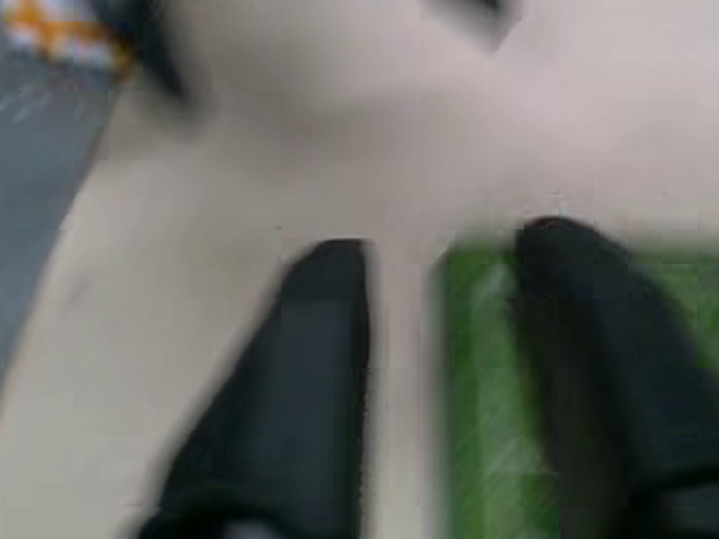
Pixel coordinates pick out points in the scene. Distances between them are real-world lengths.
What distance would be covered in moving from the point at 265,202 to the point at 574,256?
0.161 metres

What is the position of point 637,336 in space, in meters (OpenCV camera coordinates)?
(0.022, 0.005, 0.068)

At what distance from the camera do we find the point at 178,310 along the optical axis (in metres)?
0.212

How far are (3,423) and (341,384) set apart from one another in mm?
144

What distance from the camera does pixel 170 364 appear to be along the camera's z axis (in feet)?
0.663

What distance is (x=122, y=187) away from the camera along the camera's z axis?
237mm

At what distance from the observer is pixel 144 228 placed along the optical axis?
0.750 feet

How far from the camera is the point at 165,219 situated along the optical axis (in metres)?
0.230

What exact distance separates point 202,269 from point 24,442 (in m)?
0.057

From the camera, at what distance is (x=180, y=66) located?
0.651ft

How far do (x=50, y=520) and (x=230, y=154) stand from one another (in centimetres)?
10.8

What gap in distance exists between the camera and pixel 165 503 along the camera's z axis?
2.49 inches

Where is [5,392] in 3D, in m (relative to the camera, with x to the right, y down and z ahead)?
(-0.079, 0.027, 0.197)

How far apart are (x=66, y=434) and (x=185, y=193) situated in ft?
0.240

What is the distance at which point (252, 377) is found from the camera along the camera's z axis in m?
0.071

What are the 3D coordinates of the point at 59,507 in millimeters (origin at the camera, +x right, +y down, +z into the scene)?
(-60, 48, 181)

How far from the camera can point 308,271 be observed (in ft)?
0.280
